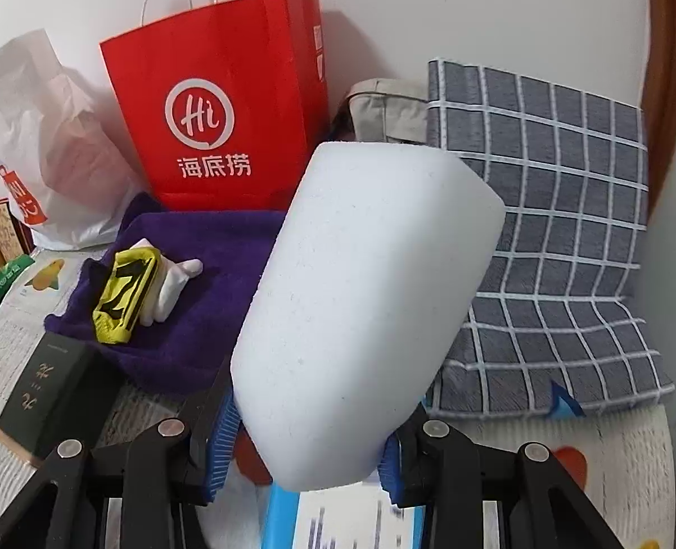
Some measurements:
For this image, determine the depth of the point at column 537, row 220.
11.1 inches

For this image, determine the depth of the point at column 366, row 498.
6.3 inches

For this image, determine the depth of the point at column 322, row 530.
5.8 inches

